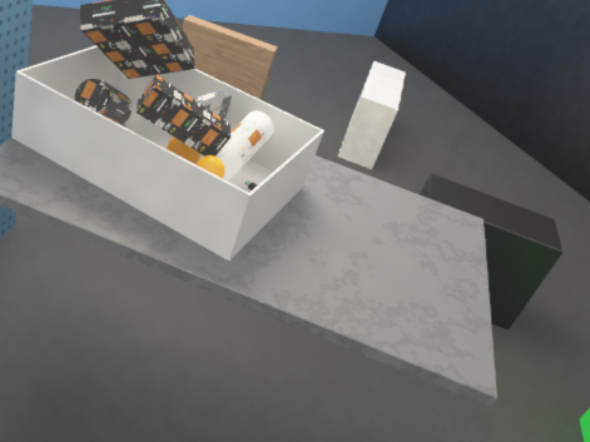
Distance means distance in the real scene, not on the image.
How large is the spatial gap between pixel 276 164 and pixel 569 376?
1.563 m

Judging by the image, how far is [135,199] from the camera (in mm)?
1349

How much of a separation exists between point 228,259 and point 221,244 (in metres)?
0.036

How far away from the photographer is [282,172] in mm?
1367

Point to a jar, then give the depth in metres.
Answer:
[104, 100], 1.384 metres

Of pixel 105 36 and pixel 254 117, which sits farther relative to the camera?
pixel 254 117

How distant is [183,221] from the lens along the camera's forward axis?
1.320 meters

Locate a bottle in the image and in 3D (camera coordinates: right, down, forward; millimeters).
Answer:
[244,142], at (-115, -181, 1442)

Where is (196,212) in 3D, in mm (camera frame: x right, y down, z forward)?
(-204, -18, 1296)

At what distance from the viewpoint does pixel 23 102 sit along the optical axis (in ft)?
4.462

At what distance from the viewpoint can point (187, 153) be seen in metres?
1.467

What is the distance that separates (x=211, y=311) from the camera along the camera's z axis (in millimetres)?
2181

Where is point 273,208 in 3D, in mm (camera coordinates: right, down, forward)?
(-50, -29, 1458)

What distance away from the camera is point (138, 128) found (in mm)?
1621

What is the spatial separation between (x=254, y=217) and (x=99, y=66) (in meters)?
0.633

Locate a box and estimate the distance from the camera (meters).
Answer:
(138,35), 1.387 meters

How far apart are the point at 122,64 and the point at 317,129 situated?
510 mm

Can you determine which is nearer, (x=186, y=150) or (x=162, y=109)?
(x=162, y=109)

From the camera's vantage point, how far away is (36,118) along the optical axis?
1364mm
